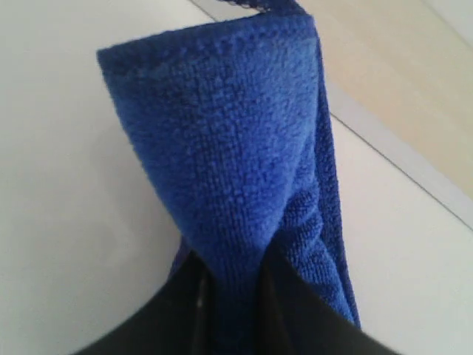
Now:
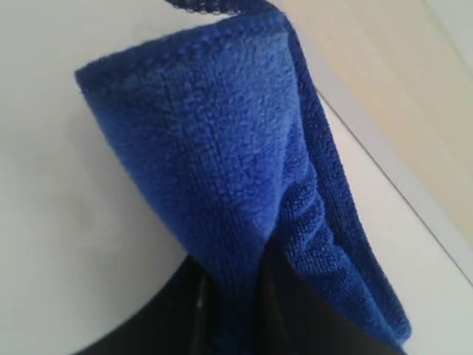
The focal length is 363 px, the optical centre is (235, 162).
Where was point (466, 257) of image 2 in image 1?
[460, 204]
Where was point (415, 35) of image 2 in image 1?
out of view
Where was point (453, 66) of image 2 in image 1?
[411, 16]
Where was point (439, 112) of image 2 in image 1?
[404, 65]
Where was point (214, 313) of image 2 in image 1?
on the gripper
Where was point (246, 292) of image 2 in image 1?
on the gripper
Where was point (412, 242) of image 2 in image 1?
[399, 202]
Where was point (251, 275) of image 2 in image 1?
on the gripper
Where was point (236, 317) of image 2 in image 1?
on the gripper
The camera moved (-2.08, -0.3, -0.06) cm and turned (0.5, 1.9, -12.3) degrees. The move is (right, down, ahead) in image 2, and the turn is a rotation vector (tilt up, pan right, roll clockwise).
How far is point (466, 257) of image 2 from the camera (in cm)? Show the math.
Same point in image 1: (460, 204)
Lens distortion: small
Corrected for the turn = (460, 204) rotated by (-0.5, -1.9, 12.3) degrees = (430, 251)
Disparity in x = 430 - 466 = -36 px
Pixels from centre = 430 - 235 = 195 px
Depth = (focal length · move right - pixels from centre · move ahead) / disparity = (363 · (-2.08) - 195 · (-0.06)) / (-36) = (-755.04 - (-11.7)) / (-36) = -743.34 / (-36) = 20.6 cm
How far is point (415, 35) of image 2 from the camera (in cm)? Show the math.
Same point in image 1: out of view, so can't triangulate
Depth ≈ 23.1 cm
